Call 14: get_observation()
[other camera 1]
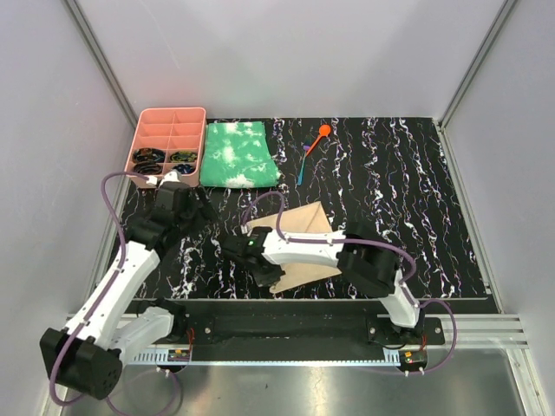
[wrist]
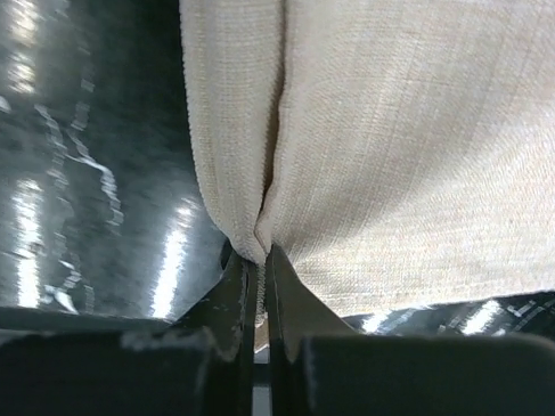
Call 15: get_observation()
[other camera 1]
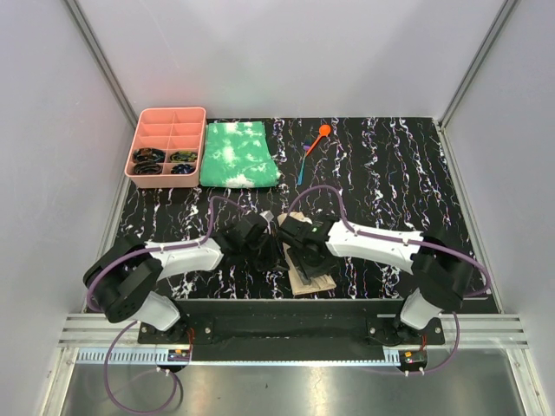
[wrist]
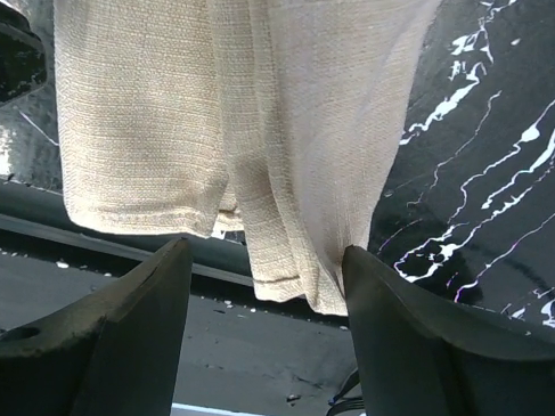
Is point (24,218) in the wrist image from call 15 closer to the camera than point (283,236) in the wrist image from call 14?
No.
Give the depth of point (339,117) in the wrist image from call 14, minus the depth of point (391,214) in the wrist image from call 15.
-83mm.
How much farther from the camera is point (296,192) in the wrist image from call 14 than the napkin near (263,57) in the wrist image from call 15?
23mm.
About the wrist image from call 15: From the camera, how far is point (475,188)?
Approx. 197mm.
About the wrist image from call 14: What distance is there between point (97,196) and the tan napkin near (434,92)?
Approx. 100mm.
